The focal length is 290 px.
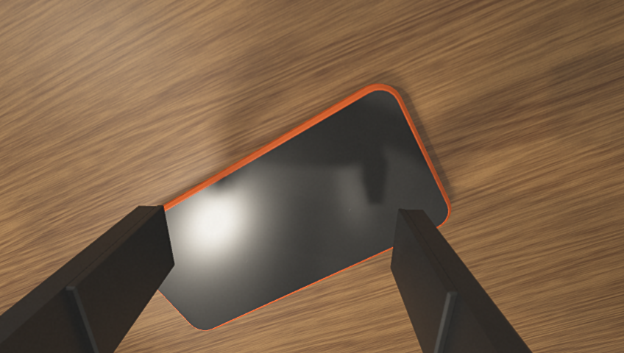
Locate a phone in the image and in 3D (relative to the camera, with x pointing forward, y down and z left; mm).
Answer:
(299, 209), at (125, 14, 5)

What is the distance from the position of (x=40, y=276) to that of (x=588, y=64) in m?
0.270

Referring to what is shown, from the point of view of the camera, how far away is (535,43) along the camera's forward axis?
107 millimetres

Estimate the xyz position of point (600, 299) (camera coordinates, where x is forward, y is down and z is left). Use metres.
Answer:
(0.147, 0.063, -0.148)

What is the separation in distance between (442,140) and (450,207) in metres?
0.029

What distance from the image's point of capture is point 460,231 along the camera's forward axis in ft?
0.445

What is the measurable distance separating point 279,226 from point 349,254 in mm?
35

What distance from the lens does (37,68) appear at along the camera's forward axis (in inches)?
4.54

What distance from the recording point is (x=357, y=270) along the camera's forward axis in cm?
14.5

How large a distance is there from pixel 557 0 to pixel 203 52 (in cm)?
13.0

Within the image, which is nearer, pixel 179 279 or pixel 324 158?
pixel 324 158

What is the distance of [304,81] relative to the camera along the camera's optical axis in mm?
114

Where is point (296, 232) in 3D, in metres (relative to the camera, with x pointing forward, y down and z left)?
(0.129, 0.025, 0.007)

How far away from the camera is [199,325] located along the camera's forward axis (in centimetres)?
15.1

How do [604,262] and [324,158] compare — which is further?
[604,262]

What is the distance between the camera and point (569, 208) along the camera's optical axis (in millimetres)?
130

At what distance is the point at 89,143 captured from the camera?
0.126 m
